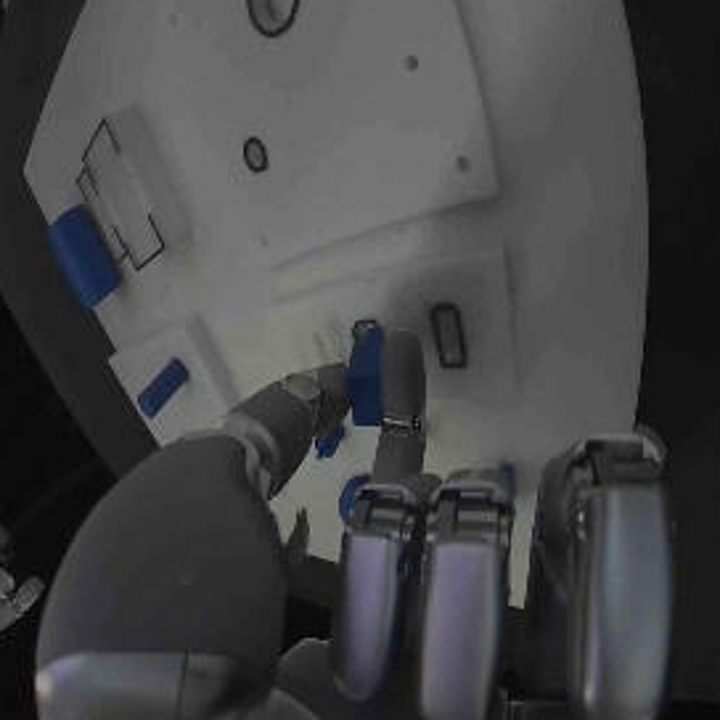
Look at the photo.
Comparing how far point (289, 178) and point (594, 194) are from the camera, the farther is point (289, 178).
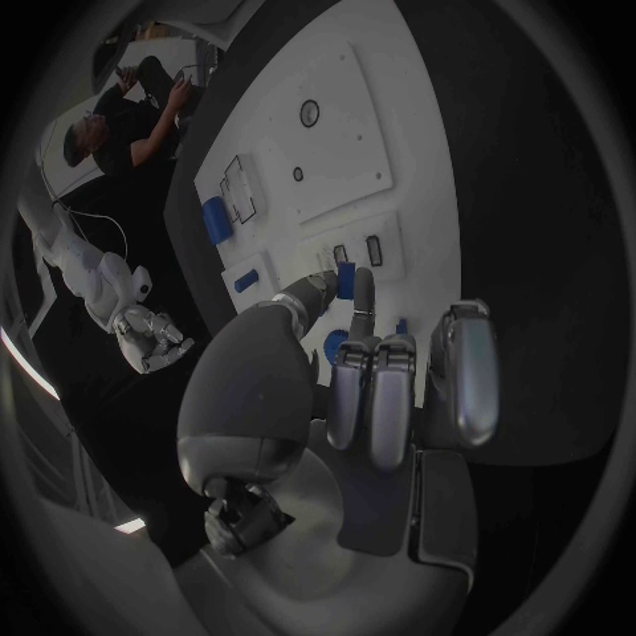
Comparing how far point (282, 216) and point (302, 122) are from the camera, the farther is point (282, 216).
